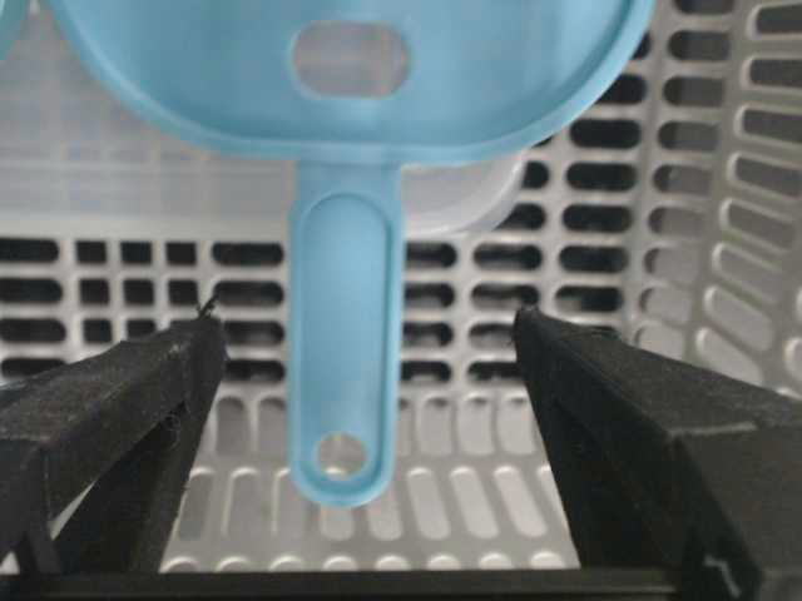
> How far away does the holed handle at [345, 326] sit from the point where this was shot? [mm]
177 millimetres
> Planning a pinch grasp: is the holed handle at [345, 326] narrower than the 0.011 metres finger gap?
No
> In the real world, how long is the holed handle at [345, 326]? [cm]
7.9 centimetres
